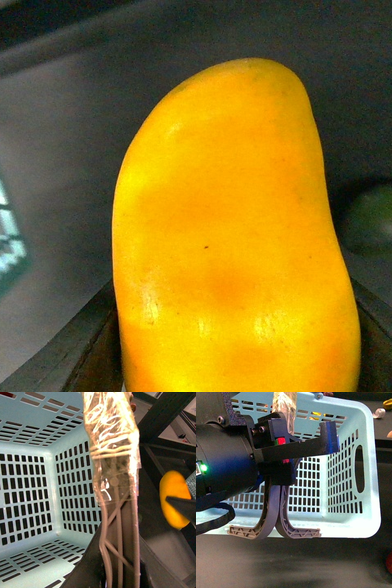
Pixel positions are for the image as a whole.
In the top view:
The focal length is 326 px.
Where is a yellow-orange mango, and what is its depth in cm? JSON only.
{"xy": [229, 237], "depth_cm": 6.7}
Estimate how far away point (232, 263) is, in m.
0.067
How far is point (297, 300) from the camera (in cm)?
6.6
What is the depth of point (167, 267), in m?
0.069
